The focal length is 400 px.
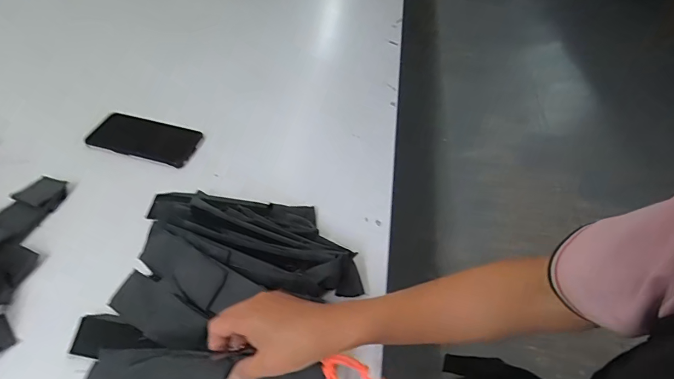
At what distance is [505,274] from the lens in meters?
0.364

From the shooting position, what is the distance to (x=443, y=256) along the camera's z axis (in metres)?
1.633

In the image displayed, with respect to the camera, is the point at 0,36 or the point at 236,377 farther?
the point at 0,36

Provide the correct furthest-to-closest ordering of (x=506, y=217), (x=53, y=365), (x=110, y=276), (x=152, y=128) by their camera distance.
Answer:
(x=506, y=217) > (x=152, y=128) > (x=110, y=276) > (x=53, y=365)

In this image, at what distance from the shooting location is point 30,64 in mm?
1093

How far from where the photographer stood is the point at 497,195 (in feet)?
5.237

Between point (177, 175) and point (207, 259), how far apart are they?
0.690 ft

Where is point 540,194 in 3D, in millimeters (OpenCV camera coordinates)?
(807, 19, 1593)

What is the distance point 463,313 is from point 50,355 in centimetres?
41.9

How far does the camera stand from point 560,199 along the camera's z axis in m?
1.573

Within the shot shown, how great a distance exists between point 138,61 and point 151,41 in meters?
0.069

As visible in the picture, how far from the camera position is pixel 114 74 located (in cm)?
118.5

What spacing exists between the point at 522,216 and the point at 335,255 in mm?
1306

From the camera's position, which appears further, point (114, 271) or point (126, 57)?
point (126, 57)

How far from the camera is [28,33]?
3.645ft

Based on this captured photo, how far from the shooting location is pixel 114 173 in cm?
59.9

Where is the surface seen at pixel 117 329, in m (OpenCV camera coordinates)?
(-0.231, 0.149, 0.427)

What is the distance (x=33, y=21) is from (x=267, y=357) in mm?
1249

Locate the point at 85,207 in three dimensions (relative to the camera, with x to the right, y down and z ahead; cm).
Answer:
(-34.1, 2.5, 55.4)

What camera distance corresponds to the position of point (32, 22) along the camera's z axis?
111.8cm

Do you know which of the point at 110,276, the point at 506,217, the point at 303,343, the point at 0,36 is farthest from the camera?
the point at 506,217

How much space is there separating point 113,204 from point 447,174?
146.7 centimetres

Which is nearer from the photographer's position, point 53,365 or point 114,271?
point 53,365
